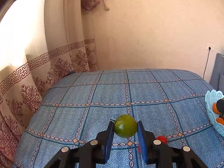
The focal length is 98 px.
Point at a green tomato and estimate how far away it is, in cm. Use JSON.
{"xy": [125, 126], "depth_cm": 10.8}
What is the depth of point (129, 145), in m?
0.195
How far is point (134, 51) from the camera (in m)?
1.005
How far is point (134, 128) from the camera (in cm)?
11.1
